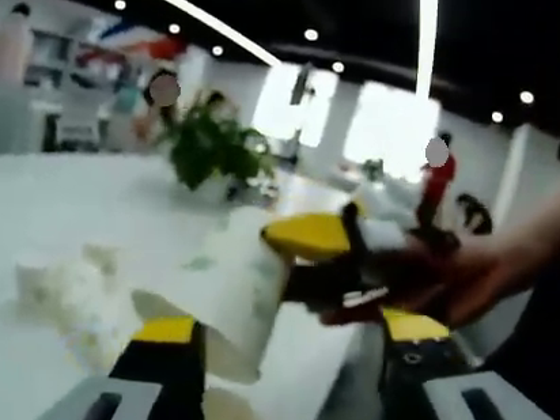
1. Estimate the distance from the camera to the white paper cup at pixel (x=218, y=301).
Somewhere near 12.5 centimetres.
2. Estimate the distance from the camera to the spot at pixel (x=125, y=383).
Somewhere near 6.2 centimetres.
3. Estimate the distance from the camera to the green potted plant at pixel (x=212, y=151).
Somewhere near 79.6 centimetres.
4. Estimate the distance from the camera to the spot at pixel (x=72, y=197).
Somewhere near 62.1 centimetres.
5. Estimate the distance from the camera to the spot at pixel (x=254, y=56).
Somewhere near 558.1 centimetres.
